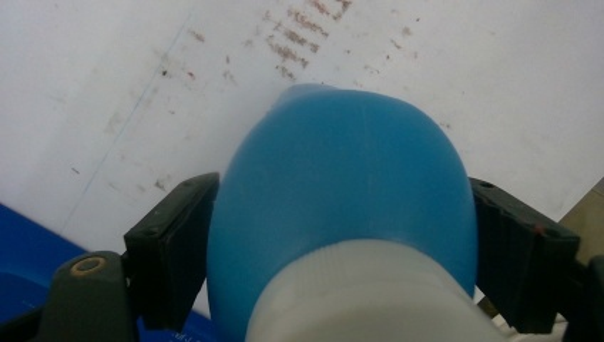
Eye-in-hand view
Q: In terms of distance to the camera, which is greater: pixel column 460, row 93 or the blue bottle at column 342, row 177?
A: Pixel column 460, row 93.
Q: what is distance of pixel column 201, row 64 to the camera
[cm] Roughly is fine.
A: 21 centimeters.
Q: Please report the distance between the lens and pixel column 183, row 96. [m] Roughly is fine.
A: 0.21 meters.
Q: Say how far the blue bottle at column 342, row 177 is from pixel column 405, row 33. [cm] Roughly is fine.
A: 18 centimeters.
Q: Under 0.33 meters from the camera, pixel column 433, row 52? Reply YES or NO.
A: YES.
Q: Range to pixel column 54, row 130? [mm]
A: 212 millimeters.
